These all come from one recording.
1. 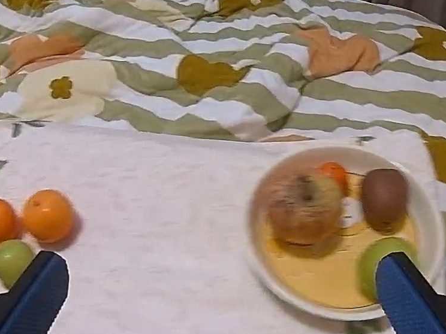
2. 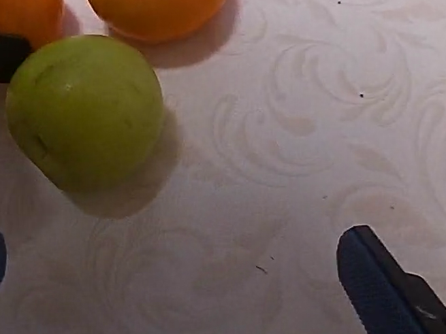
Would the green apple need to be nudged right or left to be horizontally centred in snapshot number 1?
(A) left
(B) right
(B) right
